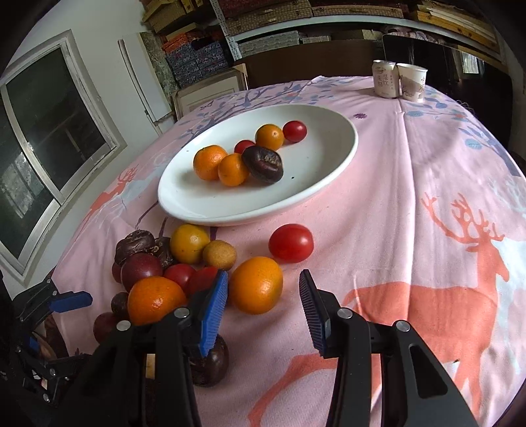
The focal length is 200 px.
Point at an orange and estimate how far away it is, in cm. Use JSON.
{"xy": [255, 289], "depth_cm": 11.3}
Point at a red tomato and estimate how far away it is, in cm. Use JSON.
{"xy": [291, 242], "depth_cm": 14.0}
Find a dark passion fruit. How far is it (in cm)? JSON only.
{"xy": [263, 163], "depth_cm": 19.4}
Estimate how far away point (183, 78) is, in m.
1.246
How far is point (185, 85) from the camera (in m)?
1.301
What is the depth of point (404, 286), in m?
0.111
